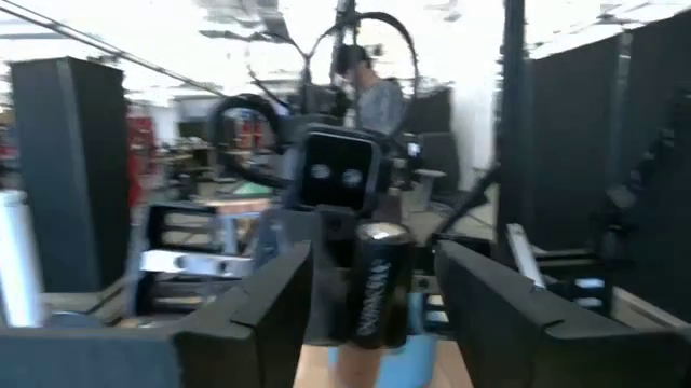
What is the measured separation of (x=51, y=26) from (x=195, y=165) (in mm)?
2259

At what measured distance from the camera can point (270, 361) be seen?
6.5 centimetres

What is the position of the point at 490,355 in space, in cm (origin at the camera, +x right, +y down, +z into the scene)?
(3.1, 3.4, 7.5)

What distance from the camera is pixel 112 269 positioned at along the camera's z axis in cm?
285.6

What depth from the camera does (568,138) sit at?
8.609 feet

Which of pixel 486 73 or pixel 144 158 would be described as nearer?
pixel 486 73

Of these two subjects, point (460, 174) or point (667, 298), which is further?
point (460, 174)

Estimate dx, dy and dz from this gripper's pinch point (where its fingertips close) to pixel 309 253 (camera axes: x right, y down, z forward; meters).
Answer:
(-0.021, -0.004, -0.015)

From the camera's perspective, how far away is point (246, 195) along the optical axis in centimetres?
183.5

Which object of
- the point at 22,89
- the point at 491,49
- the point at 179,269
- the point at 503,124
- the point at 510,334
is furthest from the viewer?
the point at 491,49

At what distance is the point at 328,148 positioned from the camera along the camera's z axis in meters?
0.196

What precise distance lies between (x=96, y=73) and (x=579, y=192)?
374.2 centimetres

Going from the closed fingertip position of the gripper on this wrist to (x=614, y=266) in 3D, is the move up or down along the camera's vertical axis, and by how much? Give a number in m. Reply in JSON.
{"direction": "down", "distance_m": 0.129}

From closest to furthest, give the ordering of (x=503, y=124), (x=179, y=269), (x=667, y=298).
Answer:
(x=179, y=269), (x=503, y=124), (x=667, y=298)

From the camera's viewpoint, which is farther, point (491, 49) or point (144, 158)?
point (144, 158)

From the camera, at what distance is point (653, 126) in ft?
6.613

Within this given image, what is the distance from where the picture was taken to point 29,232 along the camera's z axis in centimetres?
196.7

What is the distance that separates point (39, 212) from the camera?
2.624 m

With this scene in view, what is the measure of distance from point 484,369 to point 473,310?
1.3 cm

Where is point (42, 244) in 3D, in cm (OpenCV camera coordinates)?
(-235.3, 36.5, 266.6)

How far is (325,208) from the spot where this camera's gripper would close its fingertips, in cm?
9.1

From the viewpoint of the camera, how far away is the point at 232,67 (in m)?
4.914

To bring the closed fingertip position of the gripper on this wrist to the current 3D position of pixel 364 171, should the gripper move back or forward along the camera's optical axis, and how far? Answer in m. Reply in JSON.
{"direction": "forward", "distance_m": 0.093}

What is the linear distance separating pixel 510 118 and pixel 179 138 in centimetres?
527.0

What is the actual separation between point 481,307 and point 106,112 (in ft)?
11.214

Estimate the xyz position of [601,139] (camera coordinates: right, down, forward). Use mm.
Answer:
(1724, -389, 2347)

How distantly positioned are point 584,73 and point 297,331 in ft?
10.238
